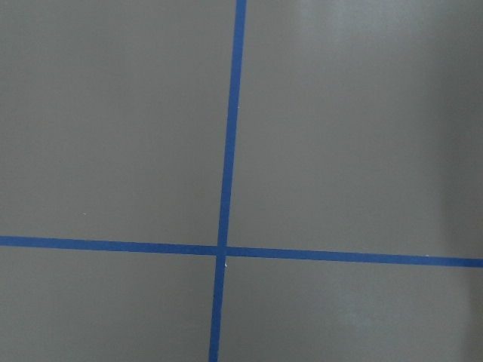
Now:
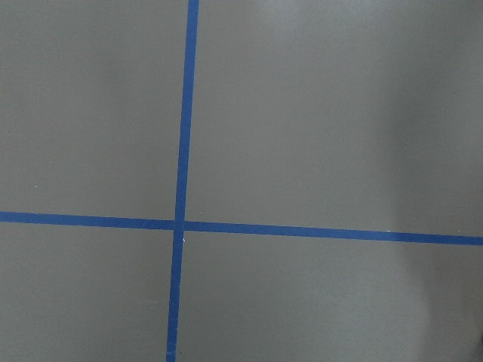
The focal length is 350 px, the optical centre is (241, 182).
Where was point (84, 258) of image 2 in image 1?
[129, 282]
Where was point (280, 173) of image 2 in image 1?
[321, 199]
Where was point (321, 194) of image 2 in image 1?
[362, 219]
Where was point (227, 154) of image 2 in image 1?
[269, 180]
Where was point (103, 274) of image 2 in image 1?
[147, 299]
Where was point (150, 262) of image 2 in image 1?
[193, 287]
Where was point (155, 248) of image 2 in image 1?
[198, 273]
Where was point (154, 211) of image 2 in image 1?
[197, 237]
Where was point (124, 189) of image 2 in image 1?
[168, 215]
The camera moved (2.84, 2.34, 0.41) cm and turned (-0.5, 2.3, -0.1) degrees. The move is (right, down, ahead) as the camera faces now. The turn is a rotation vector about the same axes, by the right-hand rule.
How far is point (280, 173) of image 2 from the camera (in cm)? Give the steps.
In image 1: (321, 199)
Lens distortion: small
Without the rotation = (321, 199) rotated by (0.5, -2.3, 0.1) degrees = (306, 196)
Disparity in x = 306 - 280 = 26 px
Pixels from centre = 306 - 241 = 65 px
Depth = (focal length · move right - pixels from centre · move ahead) / disparity = (350 · 2.84 - 65 · 0.41) / 26 = (994 - 26.65) / 26 = 967.35 / 26 = 37.2 cm
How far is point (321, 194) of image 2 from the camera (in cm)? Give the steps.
In image 1: (362, 219)
Lens distortion: small
Without the rotation = (362, 219) rotated by (0.5, -2.3, 0.1) degrees = (346, 216)
Disparity in x = 346 - 321 = 25 px
Pixels from centre = 346 - 241 = 105 px
Depth = (focal length · move right - pixels from centre · move ahead) / disparity = (350 · 2.84 - 105 · 0.41) / 25 = (994 - 43.05) / 25 = 950.95 / 25 = 38.0 cm
